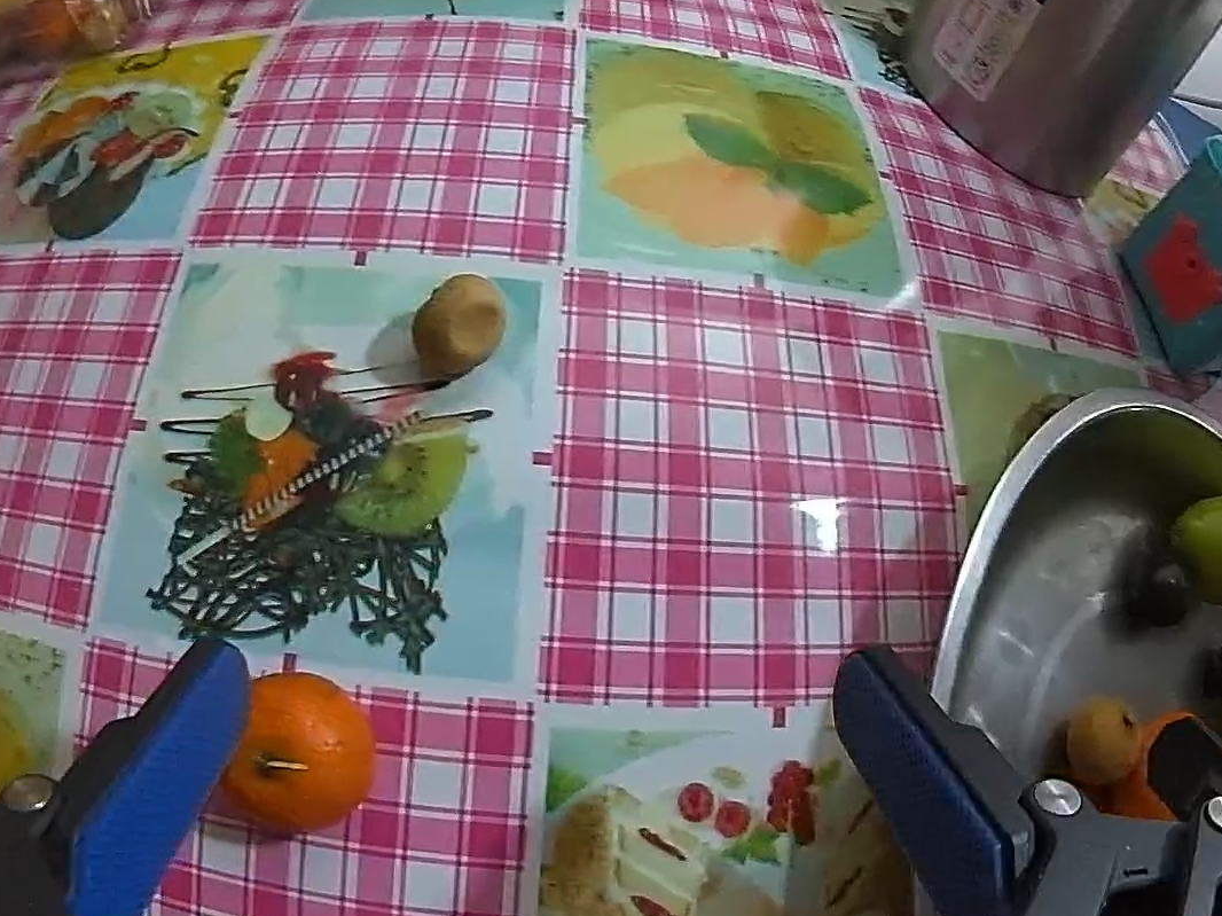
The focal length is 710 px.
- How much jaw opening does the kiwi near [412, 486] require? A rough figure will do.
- 23 millimetres
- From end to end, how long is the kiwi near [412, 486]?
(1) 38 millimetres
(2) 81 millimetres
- (1)
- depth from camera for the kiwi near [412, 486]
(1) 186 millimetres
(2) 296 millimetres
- (1)
